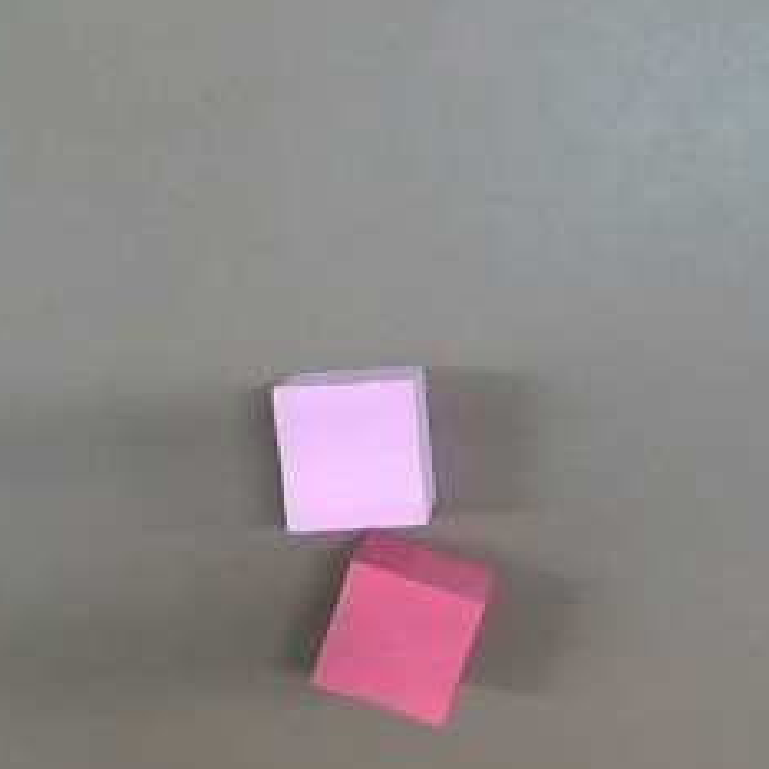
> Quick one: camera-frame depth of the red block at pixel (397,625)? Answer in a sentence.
The estimated depth of the red block at pixel (397,625) from the camera is 54.7 centimeters.
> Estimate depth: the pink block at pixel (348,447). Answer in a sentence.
The camera is separated from the pink block at pixel (348,447) by 52.5 centimeters.
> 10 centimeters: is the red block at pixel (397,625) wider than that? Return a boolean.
false
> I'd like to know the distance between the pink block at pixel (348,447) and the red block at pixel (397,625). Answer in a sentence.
Taking depth into account, the pink block at pixel (348,447) and the red block at pixel (397,625) are 8.0 centimeters apart.
